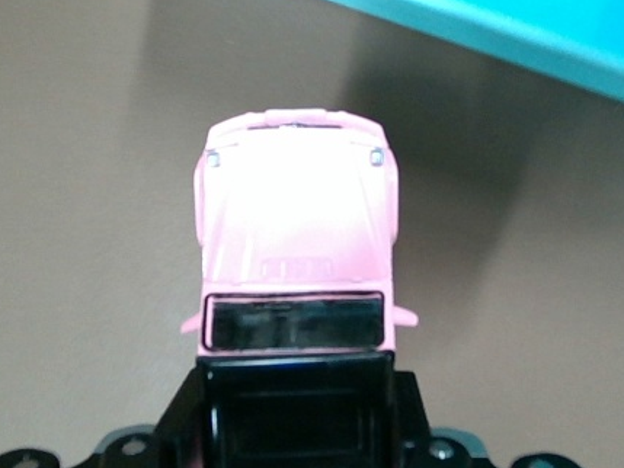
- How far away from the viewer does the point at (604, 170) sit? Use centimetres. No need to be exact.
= 24
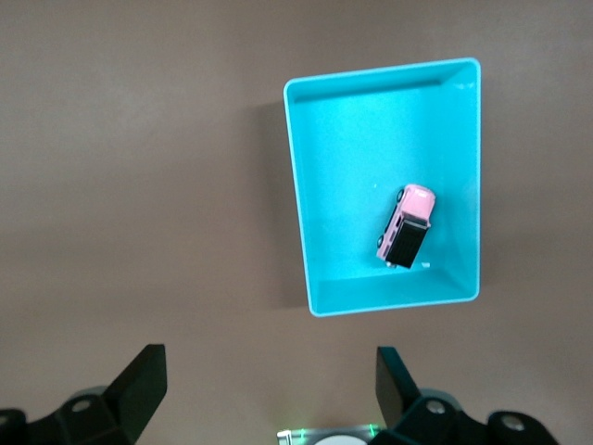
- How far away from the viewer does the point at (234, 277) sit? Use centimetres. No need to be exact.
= 56
